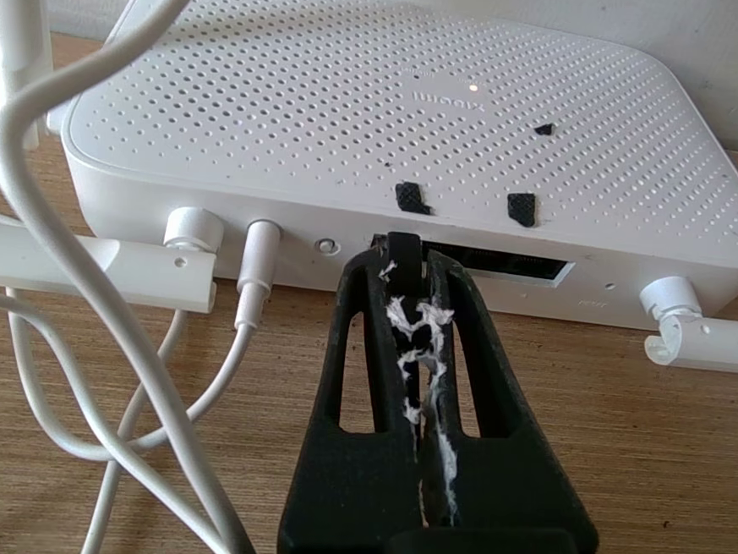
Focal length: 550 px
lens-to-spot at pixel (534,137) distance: 172 mm
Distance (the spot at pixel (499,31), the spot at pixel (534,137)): 63 mm
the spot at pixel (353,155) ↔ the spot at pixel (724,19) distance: 187 mm
